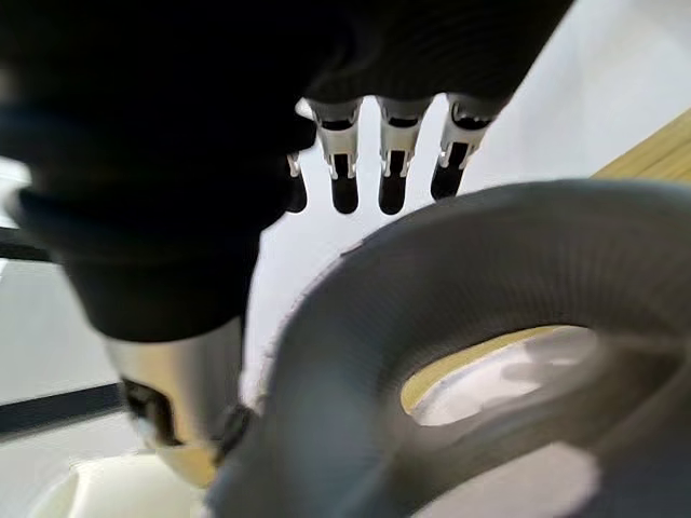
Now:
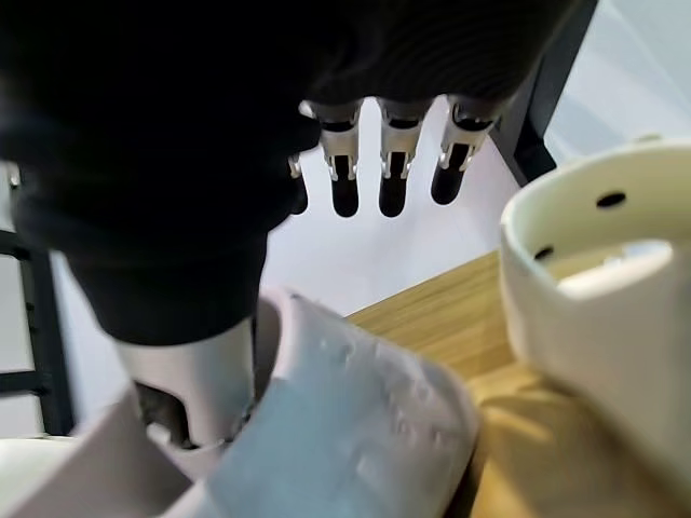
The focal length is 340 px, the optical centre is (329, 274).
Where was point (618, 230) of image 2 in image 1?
out of view
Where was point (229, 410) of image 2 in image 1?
on the gripper
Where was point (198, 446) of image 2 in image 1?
on the gripper
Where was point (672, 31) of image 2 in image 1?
out of view
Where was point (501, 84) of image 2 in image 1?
on the gripper
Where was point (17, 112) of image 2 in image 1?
on the gripper
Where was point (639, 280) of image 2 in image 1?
out of view
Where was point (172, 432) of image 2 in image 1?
on the gripper
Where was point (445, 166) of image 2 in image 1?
on the gripper
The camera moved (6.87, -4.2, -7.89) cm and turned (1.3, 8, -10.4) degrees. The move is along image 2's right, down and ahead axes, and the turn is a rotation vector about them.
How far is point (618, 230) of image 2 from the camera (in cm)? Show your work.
In image 1: out of view, so can't triangulate
Depth ≈ 13.2 cm
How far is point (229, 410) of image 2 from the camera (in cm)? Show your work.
In image 1: it moves with the camera, so can't triangulate
Depth ≈ 6.5 cm
